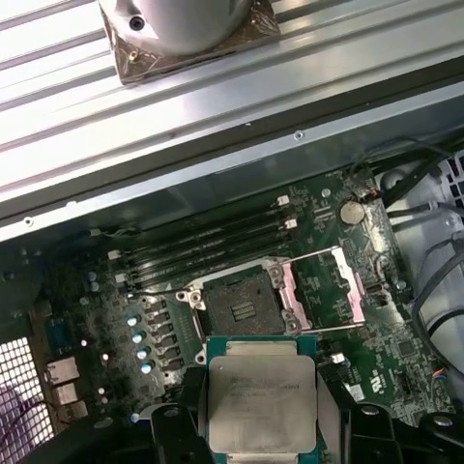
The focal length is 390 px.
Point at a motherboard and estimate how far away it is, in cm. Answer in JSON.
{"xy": [293, 260], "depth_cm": 30.7}
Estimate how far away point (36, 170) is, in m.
0.364
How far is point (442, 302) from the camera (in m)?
0.337
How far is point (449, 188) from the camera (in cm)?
33.8
